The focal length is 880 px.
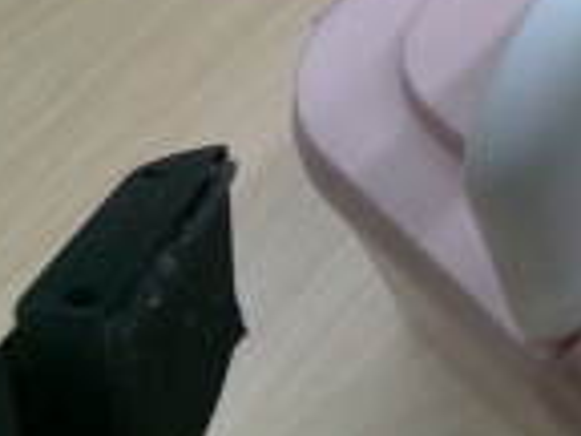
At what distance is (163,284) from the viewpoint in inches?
3.15

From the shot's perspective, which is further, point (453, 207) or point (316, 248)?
point (316, 248)

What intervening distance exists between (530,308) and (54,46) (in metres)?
0.294

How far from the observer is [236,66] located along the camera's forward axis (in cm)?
35.5

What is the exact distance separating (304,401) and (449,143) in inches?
6.17

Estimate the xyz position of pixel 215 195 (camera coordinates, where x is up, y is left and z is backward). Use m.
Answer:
(0.002, 0.007, -0.094)

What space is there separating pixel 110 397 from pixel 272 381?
238mm

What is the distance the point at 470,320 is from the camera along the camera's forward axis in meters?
0.164

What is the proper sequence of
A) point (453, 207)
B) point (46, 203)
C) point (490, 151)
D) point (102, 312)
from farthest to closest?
point (46, 203) → point (453, 207) → point (490, 151) → point (102, 312)

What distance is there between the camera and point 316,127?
18.0 cm

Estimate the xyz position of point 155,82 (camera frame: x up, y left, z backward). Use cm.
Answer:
(5.5, 5.3, -36.2)

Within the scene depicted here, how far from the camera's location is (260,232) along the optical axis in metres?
0.328

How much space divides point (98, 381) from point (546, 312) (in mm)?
83

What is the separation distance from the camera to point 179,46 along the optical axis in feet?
1.200

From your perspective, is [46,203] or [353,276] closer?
[353,276]

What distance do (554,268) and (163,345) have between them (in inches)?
2.52

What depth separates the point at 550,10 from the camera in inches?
3.62

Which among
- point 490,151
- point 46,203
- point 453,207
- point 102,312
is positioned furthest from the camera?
point 46,203

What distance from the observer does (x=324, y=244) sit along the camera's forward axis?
319mm

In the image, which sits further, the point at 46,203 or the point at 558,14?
the point at 46,203

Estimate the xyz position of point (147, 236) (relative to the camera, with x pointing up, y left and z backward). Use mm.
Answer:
(-2, 13, -84)

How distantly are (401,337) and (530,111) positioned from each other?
21.1 centimetres

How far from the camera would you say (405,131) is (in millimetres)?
173
